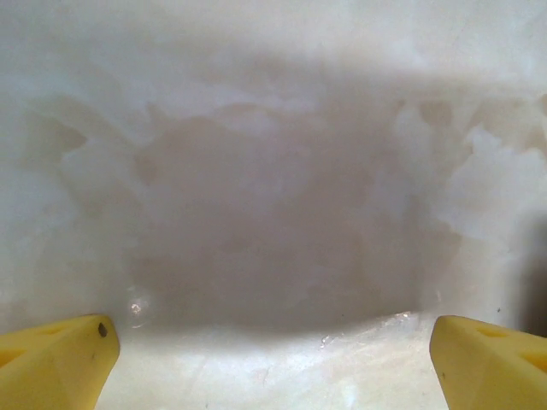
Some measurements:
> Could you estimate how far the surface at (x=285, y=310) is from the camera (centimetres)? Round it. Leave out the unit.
10
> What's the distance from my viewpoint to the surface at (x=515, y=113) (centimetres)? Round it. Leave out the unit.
9
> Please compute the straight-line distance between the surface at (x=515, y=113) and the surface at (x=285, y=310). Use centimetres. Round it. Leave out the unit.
9
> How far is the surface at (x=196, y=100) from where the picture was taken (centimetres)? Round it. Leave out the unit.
8
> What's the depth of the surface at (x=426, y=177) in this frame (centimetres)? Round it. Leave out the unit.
9
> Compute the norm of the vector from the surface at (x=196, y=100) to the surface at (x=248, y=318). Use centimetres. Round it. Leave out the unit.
6
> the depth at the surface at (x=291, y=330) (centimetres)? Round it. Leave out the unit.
10
